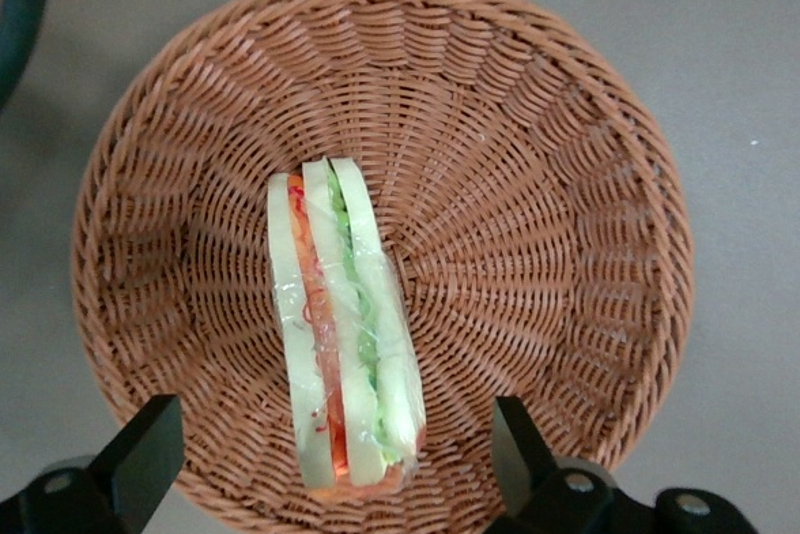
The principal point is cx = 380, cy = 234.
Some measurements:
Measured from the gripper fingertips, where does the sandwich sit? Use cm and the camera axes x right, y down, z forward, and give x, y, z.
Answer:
(-0.2, -1.6, 5.0)
